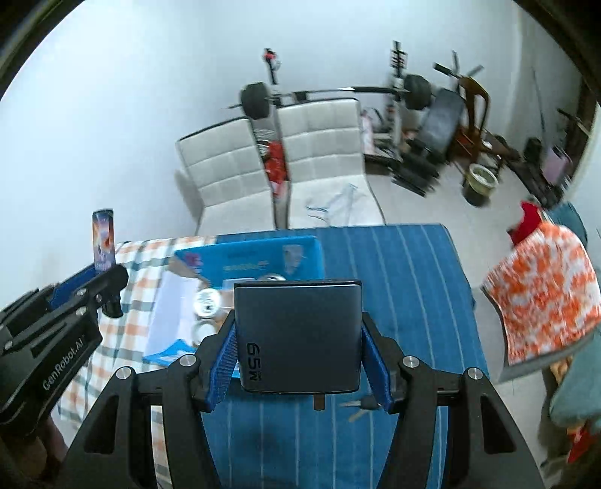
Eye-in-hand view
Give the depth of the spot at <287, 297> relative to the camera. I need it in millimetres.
about 95 millimetres
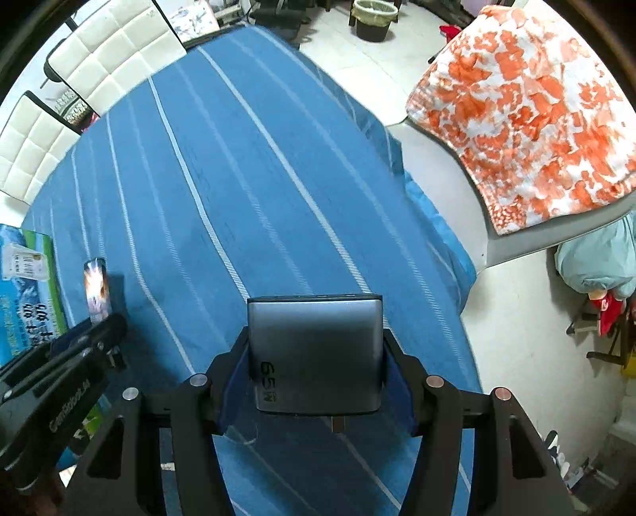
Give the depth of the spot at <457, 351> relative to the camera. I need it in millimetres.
about 150 millimetres
